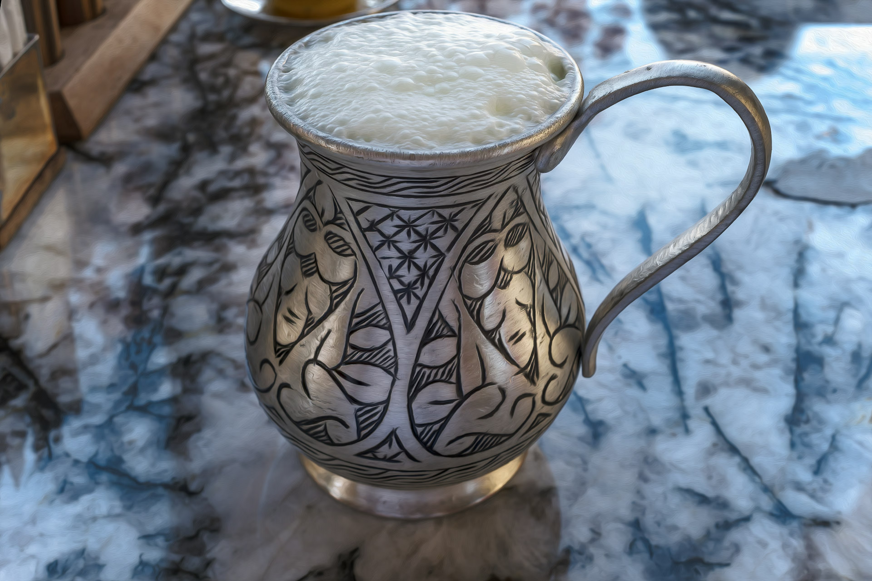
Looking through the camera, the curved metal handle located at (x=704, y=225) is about thirty-three centimetres away.
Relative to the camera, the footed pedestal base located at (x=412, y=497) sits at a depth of thirty-seven centimetres.
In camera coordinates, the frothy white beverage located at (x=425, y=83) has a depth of thirty-one centimetres.
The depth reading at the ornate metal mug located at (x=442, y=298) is thirty-two centimetres.
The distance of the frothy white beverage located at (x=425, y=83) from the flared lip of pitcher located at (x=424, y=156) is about four centimetres.
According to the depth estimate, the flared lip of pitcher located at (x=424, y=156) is twenty-nine centimetres from the camera.
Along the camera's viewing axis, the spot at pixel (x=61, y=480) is thirty-eight centimetres out.
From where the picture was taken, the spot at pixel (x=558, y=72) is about thirty-three centimetres away.
